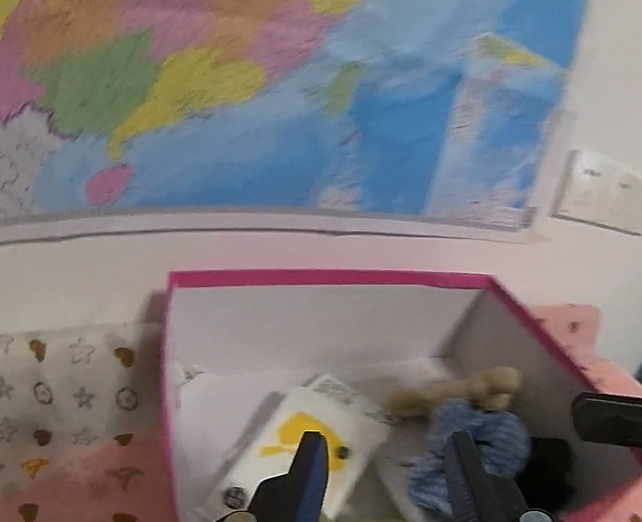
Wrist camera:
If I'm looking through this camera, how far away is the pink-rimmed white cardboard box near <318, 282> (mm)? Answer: I'd say 331 mm.
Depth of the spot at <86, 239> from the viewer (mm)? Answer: It's 289 mm away.
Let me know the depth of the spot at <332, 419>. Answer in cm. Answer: About 28.7 cm from the camera.
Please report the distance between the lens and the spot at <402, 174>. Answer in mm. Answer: Close to 353 mm.
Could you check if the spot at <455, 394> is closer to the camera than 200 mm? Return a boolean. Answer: False
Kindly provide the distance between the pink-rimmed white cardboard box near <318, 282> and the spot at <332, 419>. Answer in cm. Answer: My estimate is 10.7 cm.
